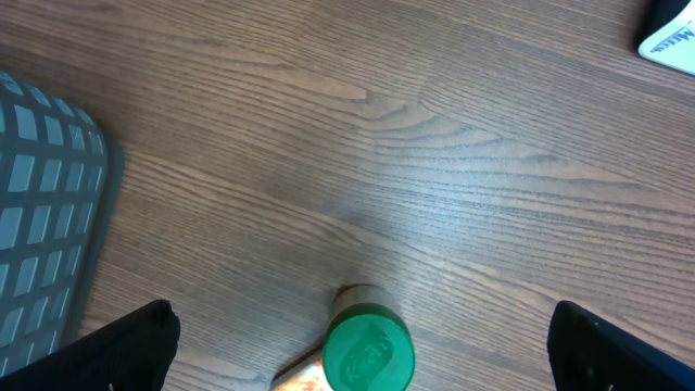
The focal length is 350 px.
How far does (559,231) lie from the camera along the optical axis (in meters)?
0.32

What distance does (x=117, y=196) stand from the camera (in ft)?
1.09

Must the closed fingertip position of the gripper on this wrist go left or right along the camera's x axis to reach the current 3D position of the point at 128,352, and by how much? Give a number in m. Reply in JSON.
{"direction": "left", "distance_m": 0.048}

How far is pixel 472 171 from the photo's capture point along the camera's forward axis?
326 mm

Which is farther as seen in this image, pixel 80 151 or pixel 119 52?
pixel 119 52

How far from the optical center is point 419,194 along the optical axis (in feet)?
1.07

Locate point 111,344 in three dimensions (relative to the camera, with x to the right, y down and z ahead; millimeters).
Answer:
(-49, 31, 72)

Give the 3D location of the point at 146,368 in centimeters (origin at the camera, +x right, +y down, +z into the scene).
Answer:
(-4.9, 4.2, 8.5)

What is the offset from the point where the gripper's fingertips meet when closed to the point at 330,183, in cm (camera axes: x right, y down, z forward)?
(-1.6, -4.6, 23.4)

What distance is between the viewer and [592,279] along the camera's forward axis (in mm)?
323

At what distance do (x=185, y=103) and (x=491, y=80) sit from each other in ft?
0.94

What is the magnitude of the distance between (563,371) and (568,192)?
29.1 cm

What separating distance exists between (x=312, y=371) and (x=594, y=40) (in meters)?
0.40

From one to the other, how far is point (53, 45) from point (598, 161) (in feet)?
1.73

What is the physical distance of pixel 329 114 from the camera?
1.080ft

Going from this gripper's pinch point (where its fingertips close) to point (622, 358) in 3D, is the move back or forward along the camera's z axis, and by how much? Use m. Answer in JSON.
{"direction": "back", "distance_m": 0.031}

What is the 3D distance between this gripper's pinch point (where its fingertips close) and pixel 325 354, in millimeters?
168

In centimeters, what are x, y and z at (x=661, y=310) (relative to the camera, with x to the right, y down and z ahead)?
(28.9, 10.5, 32.2)

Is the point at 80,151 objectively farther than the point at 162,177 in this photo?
No

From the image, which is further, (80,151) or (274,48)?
(274,48)

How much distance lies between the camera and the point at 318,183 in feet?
1.08

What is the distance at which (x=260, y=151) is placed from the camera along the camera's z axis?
0.33 m

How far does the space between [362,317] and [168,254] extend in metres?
0.20

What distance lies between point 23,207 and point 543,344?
11.35 inches

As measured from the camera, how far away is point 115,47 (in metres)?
0.33
